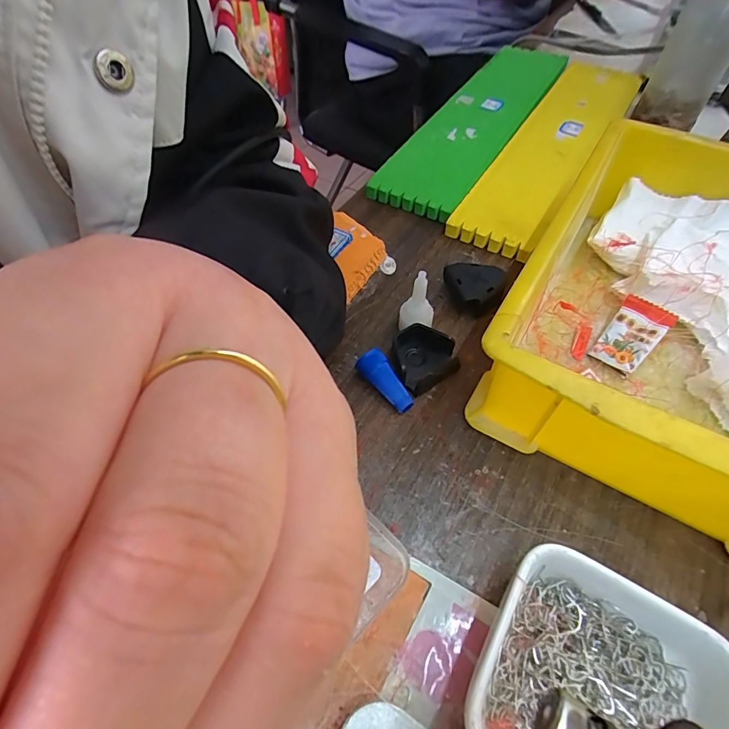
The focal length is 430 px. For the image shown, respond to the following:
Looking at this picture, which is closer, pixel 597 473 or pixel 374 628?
pixel 374 628

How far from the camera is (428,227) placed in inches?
13.91

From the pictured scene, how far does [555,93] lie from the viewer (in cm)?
52.1

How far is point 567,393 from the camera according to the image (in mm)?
171

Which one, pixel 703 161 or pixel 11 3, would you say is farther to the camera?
pixel 703 161

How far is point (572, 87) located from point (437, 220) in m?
0.317

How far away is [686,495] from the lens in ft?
0.623

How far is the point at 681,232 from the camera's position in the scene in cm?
27.6

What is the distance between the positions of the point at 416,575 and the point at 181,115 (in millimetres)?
237

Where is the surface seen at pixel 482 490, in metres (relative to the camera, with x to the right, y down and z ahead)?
(0.061, 0.065, 0.224)

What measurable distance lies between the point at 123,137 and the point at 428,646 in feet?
0.798

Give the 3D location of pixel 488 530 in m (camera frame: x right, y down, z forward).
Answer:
(0.061, 0.081, 0.212)

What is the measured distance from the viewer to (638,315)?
0.266m

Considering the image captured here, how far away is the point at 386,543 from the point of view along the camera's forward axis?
0.664 ft

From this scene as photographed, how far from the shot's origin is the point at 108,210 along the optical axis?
179 mm

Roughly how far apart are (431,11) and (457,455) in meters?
0.787

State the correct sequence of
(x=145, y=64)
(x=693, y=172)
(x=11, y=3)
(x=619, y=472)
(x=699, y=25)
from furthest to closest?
1. (x=699, y=25)
2. (x=693, y=172)
3. (x=619, y=472)
4. (x=145, y=64)
5. (x=11, y=3)

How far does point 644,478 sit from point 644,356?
0.090 metres

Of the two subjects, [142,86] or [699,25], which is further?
[699,25]

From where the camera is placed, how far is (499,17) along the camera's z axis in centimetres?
70.5

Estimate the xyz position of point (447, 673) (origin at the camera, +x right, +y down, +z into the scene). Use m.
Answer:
(0.034, 0.126, 0.177)

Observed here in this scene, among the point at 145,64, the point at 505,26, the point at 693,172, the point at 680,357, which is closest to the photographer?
the point at 145,64

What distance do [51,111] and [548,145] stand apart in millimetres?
428
